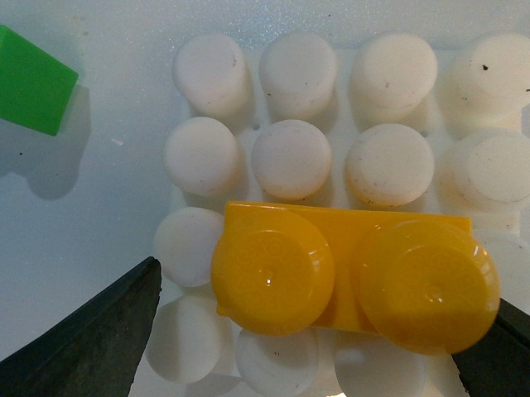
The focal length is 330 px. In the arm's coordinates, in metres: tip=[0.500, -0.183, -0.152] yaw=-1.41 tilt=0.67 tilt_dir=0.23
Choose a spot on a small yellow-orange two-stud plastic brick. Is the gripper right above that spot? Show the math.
Small yellow-orange two-stud plastic brick: at (352, 278)
Spot straight below the gripper: (293, 271)
Gap right in the picture: about 0.013 m
Gap up in the picture: about 0.001 m
Picture right, in the arm's axes = (cos(yaw), sin(yaw)) = (cos(-1.41), sin(-1.41)) = (0.160, -0.987)
Picture up, in the arm's axes = (-sin(yaw), cos(yaw)) = (0.987, 0.160)
Move = gap right * picture right + gap up * picture up = 0.013 * (0.160, -0.987) + 0.001 * (0.987, 0.160) = (0.003, -0.013) m
Goal = tip + move = (0.500, -0.183) + (0.003, -0.013) = (0.503, -0.196) m
Length of the move = sqrt(0.003^2 + (-0.013)^2) = 0.013 m
Lined up (within 0.02 m)? 0.013 < 0.02, so yes
